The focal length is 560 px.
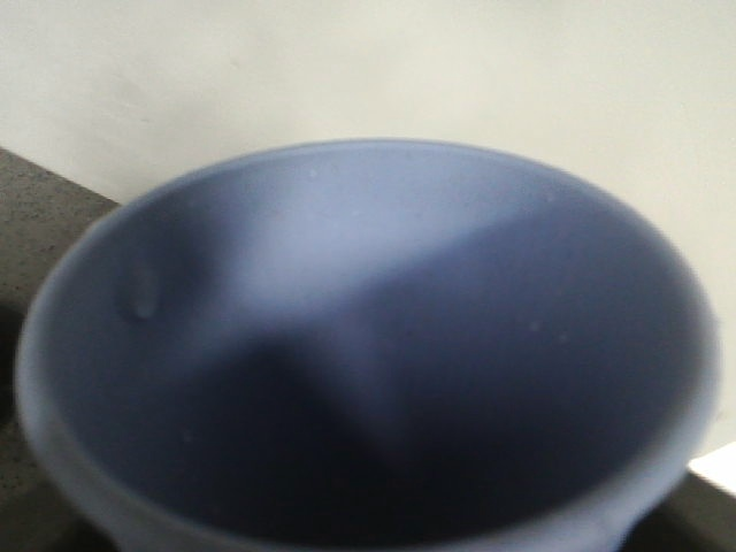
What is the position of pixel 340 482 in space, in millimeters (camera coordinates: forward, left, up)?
(131, 7, -51)

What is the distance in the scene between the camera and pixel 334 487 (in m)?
0.130

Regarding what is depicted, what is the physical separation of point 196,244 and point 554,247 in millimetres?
70

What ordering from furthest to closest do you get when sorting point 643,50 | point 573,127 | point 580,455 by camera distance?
1. point 573,127
2. point 643,50
3. point 580,455

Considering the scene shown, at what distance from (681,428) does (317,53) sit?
254mm

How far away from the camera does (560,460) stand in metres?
0.102

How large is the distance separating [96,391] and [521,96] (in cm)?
25.2

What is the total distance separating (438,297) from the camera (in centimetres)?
12.4

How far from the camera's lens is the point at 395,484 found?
5.23 inches

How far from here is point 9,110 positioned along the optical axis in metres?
0.359

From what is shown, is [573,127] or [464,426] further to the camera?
[573,127]

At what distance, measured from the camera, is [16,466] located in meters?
0.282

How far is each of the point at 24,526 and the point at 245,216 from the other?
6.3 cm

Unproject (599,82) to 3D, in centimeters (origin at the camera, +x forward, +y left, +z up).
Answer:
(27.1, -10.8, 8.7)

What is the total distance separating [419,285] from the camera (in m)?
0.125

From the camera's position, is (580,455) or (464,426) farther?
(464,426)

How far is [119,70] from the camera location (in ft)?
1.057

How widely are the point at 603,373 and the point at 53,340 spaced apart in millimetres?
89

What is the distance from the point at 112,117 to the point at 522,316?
1.035 ft

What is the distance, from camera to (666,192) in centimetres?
30.3

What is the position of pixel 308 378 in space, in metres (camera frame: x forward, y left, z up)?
(0.127, 0.014, -0.026)

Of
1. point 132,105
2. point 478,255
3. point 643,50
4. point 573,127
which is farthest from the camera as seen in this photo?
point 132,105

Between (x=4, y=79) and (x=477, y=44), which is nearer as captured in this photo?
(x=477, y=44)
